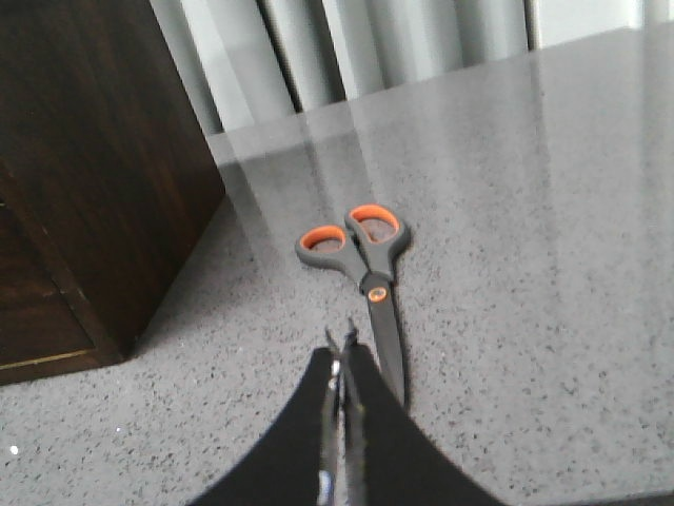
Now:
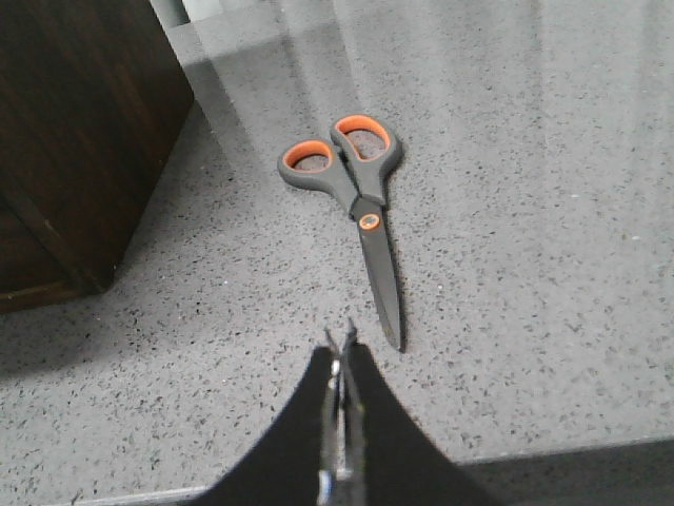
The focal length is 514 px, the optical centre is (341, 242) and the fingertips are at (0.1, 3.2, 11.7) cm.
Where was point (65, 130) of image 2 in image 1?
[106, 209]
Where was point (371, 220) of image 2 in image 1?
[379, 293]
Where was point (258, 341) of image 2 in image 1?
[268, 402]
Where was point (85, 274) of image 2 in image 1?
[109, 342]
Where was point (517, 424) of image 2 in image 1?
[516, 479]
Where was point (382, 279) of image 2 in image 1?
[388, 345]
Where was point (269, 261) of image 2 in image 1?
[282, 331]
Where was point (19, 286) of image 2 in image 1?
[46, 352]
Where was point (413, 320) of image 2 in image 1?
[417, 384]
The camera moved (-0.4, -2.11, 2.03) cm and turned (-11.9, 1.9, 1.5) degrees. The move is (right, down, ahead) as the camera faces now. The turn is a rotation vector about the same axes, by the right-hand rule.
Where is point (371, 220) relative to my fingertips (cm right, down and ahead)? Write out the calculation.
In image 1: (379, 293)
Lens distortion: small
With the camera's turn undone = (379, 293) rotated by (11.9, -1.9, -1.5) degrees = (362, 185)
Disparity in y = 185 - 220 = -35 px
Pixels from centre = 185 - 242 = -57 px
Depth = (focal length * move down - pixels from centre * move ahead) / disparity = (514 * (-2.11) - (-57) * 2.03) / (-35) = (-1084.54 - (-115.71)) / (-35) = -968.83 / (-35) = 27.7 cm
Right of the camera = (x - centre x) * depth / focal length = (371 - 341) * 27.7 / 514 = 1.6 cm
Down from the camera = (y - centre y) * depth / focal length = (220 - 242) * 27.7 / 514 = -1.2 cm
From the fingertips = (right, down, depth) - fingertips = (1.6, -1.2, 27.7) - (0.1, 3.2, 11.7) = (1.5, -4.4, 16.0) cm
Would closing now pinch that exact spot? no
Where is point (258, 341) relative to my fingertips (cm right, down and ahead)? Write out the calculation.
In image 1: (268, 402)
Lens distortion: small
With the camera's turn undone = (268, 402) rotated by (11.9, -1.9, -1.5) degrees = (257, 293)
Disparity in y = 293 - 341 = -48 px
Pixels from centre = 293 - 242 = 51 px
Depth = (focal length * move down - pixels from centre * move ahead) / disparity = (514 * (-2.11) - 51 * 2.03) / (-48) = (-1084.54 - 103.53) / (-48) = -1188.07 / (-48) = 24.8 cm
Right of the camera = (x - centre x) * depth / focal length = (258 - 341) * 24.8 / 514 = -4.0 cm
Down from the camera = (y - centre y) * depth / focal length = (341 - 242) * 24.8 / 514 = 4.8 cm
From the fingertips = (right, down, depth) - fingertips = (-4.0, 4.8, 24.8) - (0.1, 3.2, 11.7) = (-4.1, 1.6, 13.1) cm
Would closing now pinch that exact spot? no
